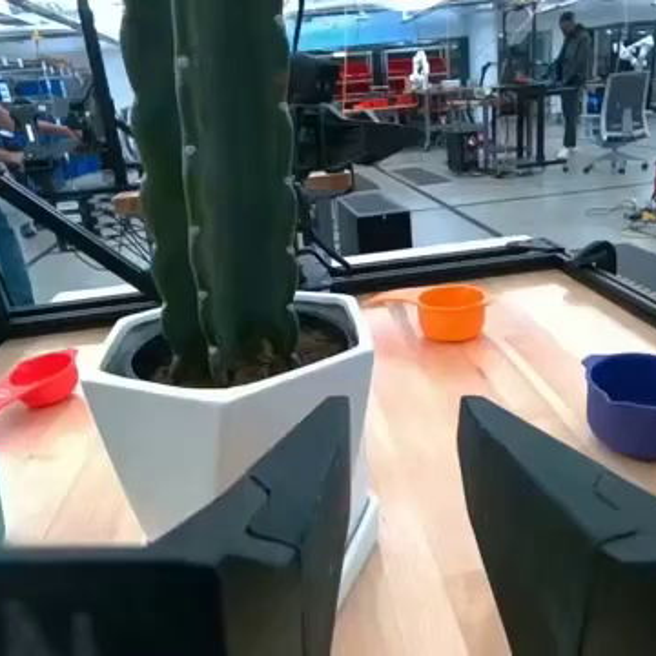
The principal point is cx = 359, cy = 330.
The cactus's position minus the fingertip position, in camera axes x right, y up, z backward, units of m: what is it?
(-0.066, 0.117, -0.105)

